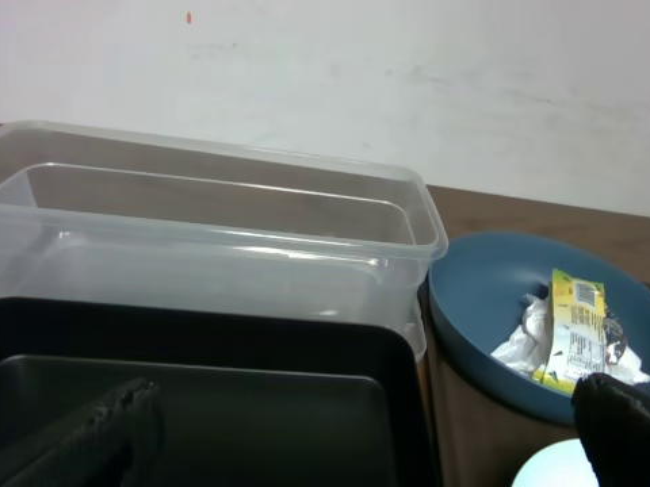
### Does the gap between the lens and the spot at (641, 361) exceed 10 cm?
yep

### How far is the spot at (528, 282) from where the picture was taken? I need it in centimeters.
40.6

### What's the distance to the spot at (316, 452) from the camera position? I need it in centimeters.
25.9

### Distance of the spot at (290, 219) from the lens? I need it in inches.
16.2

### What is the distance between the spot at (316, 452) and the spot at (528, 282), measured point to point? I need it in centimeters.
26.4

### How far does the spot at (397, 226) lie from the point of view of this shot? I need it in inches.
15.5

